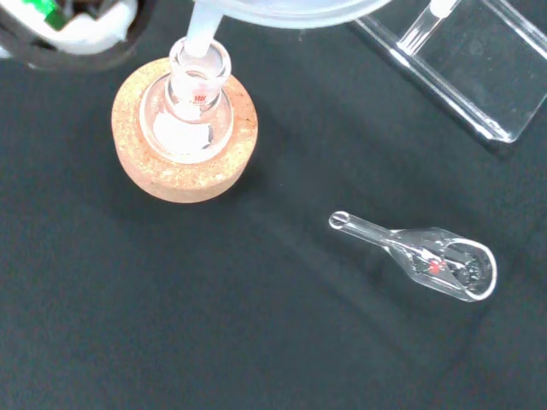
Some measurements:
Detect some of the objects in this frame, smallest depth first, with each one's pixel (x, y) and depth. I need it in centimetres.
- clear glass flask: [186, 116]; 25.8 cm
- round cork ring: [163, 178]; 27.7 cm
- clear glass scoop: [447, 262]; 31.4 cm
- clear acrylic stand: [487, 63]; 38.0 cm

